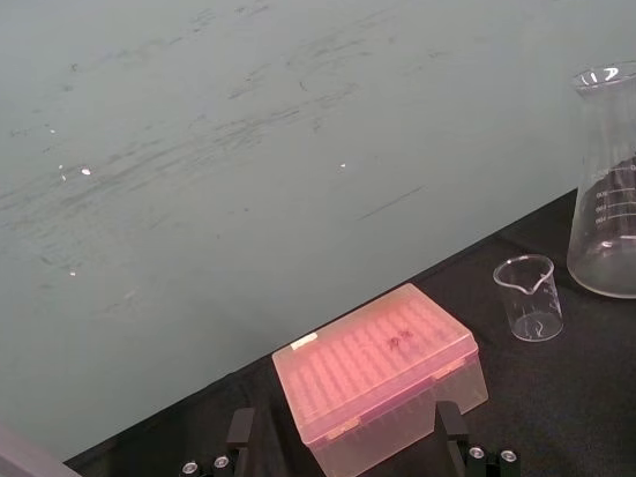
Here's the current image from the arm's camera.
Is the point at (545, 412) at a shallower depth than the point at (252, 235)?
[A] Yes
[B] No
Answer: [A] Yes
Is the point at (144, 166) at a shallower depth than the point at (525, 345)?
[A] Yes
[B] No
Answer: [B] No
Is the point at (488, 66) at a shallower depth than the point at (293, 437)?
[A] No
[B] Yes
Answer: [A] No
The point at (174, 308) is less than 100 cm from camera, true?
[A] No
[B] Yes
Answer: [B] Yes
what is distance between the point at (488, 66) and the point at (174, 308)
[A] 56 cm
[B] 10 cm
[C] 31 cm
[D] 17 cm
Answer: [A] 56 cm
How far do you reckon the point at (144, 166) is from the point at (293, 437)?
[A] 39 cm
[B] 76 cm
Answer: [A] 39 cm
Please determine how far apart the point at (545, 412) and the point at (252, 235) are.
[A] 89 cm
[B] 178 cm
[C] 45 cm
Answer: [C] 45 cm
